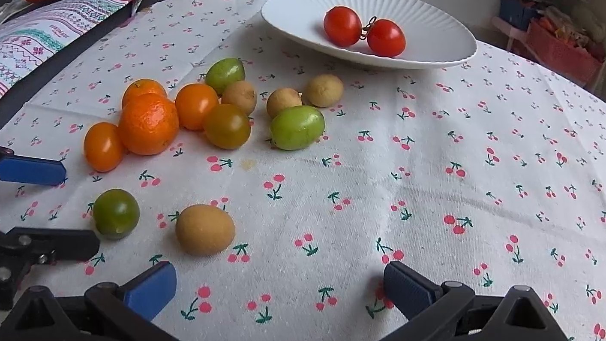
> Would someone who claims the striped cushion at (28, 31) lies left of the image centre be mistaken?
No
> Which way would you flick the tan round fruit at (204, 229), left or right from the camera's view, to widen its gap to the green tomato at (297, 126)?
Left
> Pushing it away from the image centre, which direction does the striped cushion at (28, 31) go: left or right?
Left
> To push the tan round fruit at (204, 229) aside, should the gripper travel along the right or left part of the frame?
Left
